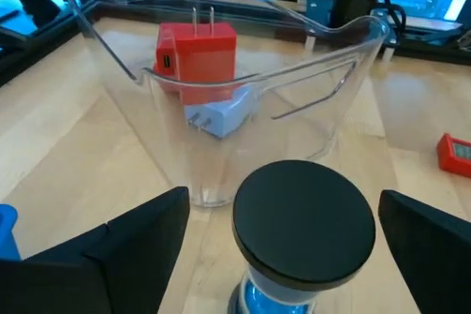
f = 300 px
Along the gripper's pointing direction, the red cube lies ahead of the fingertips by 14.0 centimetres.
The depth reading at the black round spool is 9.3 centimetres.
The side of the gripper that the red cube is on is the left.
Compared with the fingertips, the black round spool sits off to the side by 0.5 centimetres to the right.
